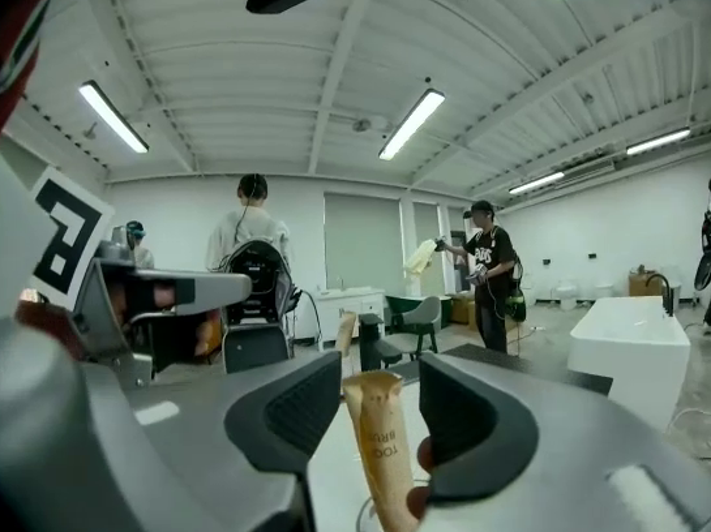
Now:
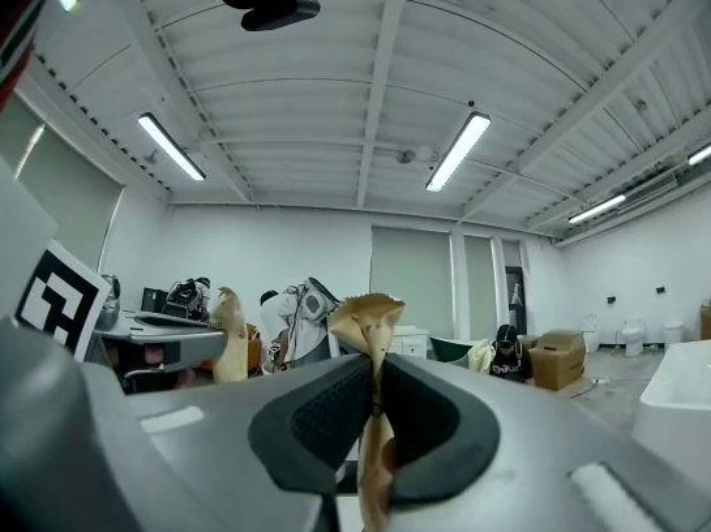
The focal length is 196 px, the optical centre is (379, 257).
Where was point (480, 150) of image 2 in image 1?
[432, 124]
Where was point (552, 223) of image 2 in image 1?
[494, 193]
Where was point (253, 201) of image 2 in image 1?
[198, 171]
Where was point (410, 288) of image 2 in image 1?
[362, 252]
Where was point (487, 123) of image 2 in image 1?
[441, 99]
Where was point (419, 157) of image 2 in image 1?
[374, 126]
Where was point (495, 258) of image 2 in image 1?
[441, 223]
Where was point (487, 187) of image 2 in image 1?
[435, 157]
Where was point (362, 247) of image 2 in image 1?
[313, 213]
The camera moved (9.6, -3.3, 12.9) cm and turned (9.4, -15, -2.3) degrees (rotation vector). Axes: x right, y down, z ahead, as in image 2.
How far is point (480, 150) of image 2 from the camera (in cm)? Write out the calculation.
Same point in image 1: (432, 124)
Lens distortion: too large to triangulate
Estimated depth: about 202.7 cm
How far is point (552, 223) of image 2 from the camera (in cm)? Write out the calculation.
Same point in image 1: (494, 193)
Lens distortion: too large to triangulate
Estimated depth: about 342.1 cm
